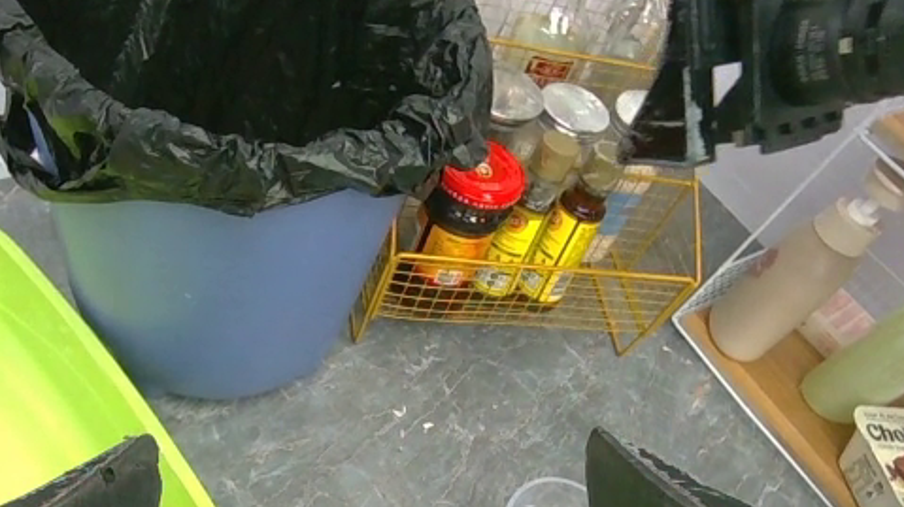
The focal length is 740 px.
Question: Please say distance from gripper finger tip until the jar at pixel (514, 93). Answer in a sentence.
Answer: The distance from the fingertips to the jar at pixel (514, 93) is 44.9 cm.

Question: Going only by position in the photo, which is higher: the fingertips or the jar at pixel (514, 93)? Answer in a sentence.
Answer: In the photo, the jar at pixel (514, 93) appears higher than the fingertips.

